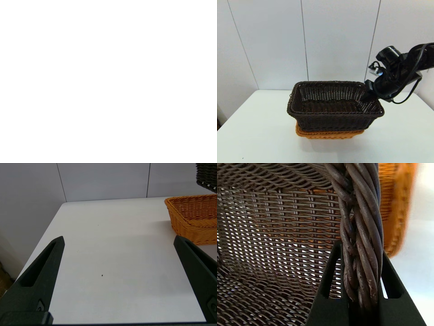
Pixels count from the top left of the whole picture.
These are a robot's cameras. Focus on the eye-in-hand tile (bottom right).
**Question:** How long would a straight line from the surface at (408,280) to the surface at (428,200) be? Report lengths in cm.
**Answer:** 15.7 cm.

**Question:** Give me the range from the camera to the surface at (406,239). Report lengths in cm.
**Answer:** 32.5 cm.

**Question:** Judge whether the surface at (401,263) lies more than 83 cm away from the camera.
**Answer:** No.

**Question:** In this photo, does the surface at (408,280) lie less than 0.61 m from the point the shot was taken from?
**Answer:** Yes.

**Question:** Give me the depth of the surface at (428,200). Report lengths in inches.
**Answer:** 11.3 in.

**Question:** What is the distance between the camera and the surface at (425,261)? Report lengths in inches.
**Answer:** 12.4 in.

